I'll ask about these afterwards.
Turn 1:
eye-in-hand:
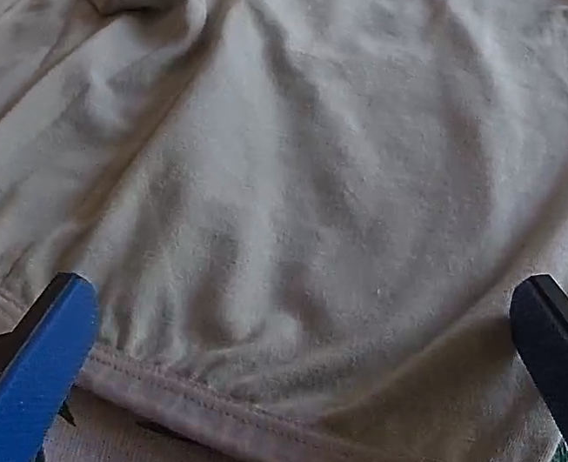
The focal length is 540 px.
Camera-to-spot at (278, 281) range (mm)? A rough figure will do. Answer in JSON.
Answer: {"estimate_mm": 115}
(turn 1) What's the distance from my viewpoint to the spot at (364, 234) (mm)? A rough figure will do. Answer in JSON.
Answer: {"estimate_mm": 122}
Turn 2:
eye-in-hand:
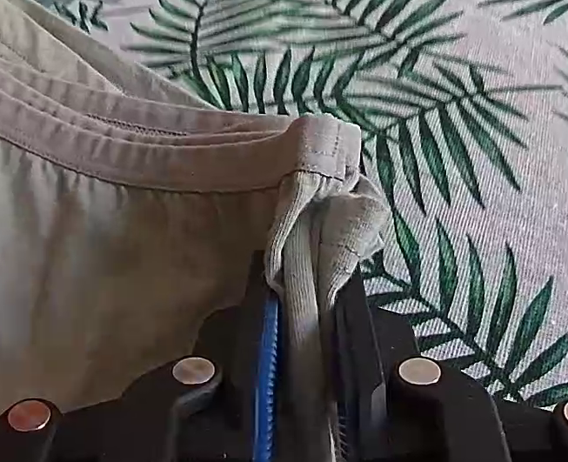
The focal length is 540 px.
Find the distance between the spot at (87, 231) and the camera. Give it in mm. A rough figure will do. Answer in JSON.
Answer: {"estimate_mm": 148}
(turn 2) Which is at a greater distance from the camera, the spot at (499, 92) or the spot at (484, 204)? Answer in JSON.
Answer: {"estimate": "spot at (499, 92)"}
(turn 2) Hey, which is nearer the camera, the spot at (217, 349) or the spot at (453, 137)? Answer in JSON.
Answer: {"estimate": "spot at (217, 349)"}
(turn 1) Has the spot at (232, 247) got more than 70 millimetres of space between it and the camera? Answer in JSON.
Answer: {"estimate": true}
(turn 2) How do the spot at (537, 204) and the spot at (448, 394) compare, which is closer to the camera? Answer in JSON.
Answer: {"estimate": "spot at (448, 394)"}
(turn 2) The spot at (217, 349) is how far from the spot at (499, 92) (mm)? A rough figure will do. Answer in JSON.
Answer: {"estimate_mm": 159}
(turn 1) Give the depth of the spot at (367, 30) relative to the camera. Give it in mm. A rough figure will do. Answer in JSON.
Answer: {"estimate_mm": 177}
